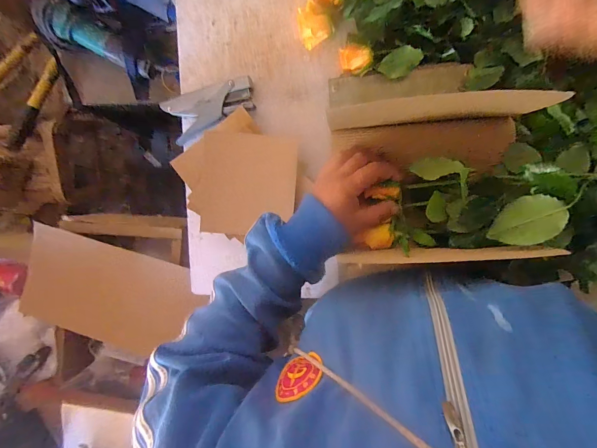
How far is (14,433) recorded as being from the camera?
669 millimetres

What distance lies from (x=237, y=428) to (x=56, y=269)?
715mm

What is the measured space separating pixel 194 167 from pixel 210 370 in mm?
311

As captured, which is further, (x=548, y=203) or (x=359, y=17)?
(x=359, y=17)

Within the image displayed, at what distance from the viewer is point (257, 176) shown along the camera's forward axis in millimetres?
530

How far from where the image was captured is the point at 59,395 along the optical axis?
0.73m

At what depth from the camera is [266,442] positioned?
216 mm

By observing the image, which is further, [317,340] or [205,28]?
[205,28]

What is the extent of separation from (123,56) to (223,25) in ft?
0.97

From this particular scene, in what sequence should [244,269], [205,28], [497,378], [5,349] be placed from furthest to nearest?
[5,349] > [205,28] > [244,269] > [497,378]

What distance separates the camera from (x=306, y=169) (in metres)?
0.52

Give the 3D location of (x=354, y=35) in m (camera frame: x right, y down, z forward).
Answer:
(0.084, -0.285, 0.489)

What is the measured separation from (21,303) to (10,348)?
0.10 m

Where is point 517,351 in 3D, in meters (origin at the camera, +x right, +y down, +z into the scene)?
(0.150, 0.088, 0.222)

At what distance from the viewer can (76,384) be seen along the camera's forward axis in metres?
0.76

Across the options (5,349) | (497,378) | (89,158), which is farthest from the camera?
(89,158)

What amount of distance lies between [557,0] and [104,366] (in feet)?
3.28

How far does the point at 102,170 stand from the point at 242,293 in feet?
2.92

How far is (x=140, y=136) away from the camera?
1078mm

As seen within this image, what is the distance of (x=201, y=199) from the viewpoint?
51.4cm

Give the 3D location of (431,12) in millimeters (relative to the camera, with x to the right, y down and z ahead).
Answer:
(186, -295, 450)

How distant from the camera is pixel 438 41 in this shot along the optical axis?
0.46 m

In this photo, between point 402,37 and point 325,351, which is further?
point 402,37
